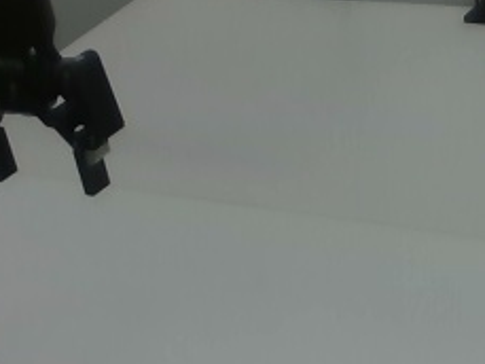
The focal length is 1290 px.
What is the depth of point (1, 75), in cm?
89.3
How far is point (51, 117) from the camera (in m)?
0.88
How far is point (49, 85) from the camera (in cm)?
87.8
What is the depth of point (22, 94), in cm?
88.0
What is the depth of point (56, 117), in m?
0.88
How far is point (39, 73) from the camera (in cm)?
87.2
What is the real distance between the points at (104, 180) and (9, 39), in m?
0.12
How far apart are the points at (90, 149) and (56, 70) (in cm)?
5.9
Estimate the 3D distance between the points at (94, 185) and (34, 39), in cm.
11.1
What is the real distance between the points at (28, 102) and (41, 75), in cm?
2.4
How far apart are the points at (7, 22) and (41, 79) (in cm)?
4.7
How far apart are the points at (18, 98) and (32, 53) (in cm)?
3.6
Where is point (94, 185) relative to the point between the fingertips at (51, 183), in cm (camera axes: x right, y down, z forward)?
3.7, 0.4, -3.4
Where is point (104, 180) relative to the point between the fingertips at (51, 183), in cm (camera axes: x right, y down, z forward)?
4.5, 0.1, -3.5
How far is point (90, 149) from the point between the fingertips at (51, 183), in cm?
6.8
